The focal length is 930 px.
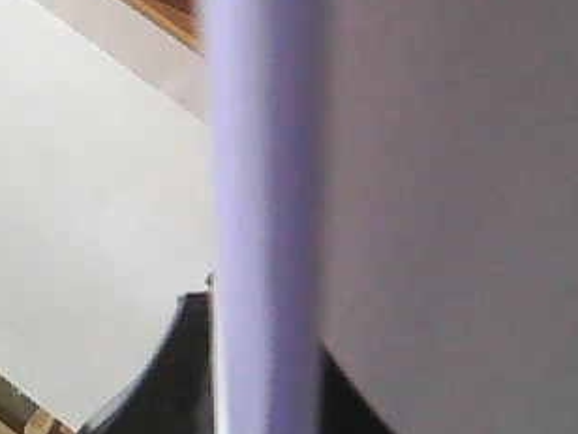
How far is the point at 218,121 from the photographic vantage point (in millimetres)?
70

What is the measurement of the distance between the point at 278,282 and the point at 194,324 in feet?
0.38

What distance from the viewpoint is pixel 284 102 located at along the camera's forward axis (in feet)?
0.24

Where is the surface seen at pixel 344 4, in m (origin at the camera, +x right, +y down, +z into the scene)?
(0.026, -0.096, 0.413)

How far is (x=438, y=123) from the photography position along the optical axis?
0.41 meters

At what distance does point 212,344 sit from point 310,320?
0.14m

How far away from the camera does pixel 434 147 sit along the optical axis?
1.337 feet

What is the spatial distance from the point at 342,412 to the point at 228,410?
18 millimetres

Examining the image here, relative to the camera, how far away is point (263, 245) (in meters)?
0.07

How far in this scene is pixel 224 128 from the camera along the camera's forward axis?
0.219 ft

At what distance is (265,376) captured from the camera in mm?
95

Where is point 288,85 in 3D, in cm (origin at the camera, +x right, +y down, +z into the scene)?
(0.0, -1.1, 7.5)

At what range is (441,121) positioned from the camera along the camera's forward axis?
16.31 inches

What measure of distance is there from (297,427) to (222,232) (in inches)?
3.78

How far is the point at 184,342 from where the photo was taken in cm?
10.0

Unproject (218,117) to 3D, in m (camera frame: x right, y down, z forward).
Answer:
(-0.005, -0.008, 0.070)
